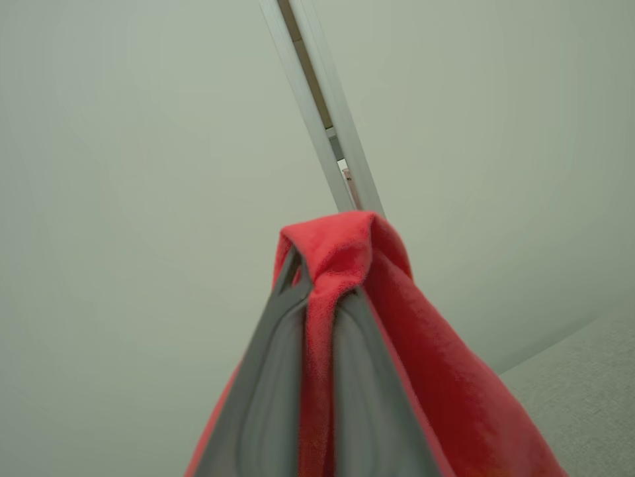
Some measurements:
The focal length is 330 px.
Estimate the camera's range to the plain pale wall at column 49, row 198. 518 mm
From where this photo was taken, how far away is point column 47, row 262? 532 mm
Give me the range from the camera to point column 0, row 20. 463 mm
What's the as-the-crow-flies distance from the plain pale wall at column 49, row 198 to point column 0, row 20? 295 mm
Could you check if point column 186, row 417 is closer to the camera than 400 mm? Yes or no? no
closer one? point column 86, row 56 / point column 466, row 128 point column 86, row 56
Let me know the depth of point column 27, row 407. 558 mm
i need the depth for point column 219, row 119 557 mm
